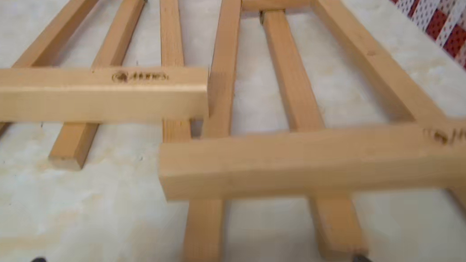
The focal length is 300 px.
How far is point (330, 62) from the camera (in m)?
0.263
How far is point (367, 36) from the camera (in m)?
0.237
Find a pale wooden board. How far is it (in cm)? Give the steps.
Pixel: (446, 152)
Opposite edges: (362, 126), (367, 189)
Apparent size = sqrt((367 - 362)^2 + (189 - 126)^2) = 63 px
Physical size ≈ 3.2 cm
Distance from the camera = focal length * physical size / apparent size = 300 * 3.2 / 63 = 15.2 cm
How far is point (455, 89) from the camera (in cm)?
23.4
